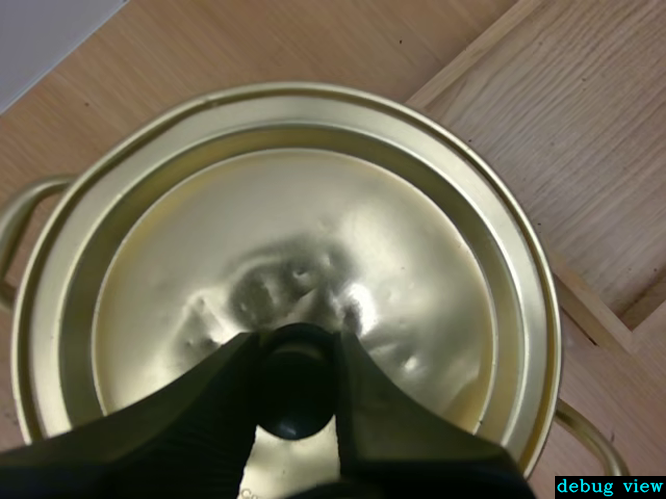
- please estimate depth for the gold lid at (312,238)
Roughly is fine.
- 14 cm
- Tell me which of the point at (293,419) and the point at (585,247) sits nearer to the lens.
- the point at (293,419)
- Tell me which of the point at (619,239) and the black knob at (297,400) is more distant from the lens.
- the point at (619,239)
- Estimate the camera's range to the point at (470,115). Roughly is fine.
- 21 cm
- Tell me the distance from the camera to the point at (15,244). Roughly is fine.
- 13 cm
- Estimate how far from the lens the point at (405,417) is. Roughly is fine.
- 7 cm
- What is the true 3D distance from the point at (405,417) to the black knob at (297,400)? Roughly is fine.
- 5 cm
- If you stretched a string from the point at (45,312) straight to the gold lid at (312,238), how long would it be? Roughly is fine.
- 9 cm
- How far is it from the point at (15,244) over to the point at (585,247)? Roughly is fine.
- 24 cm
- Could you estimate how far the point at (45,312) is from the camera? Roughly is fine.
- 13 cm
